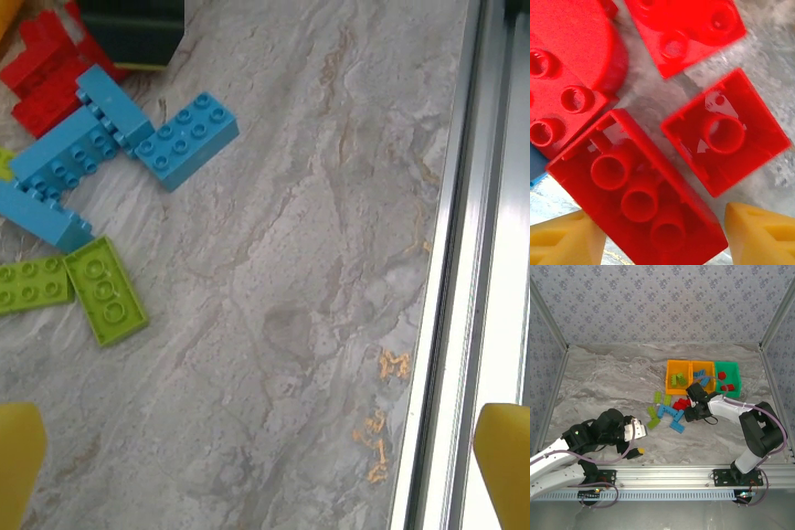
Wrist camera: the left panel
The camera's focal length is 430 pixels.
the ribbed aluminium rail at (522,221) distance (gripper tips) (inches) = 9
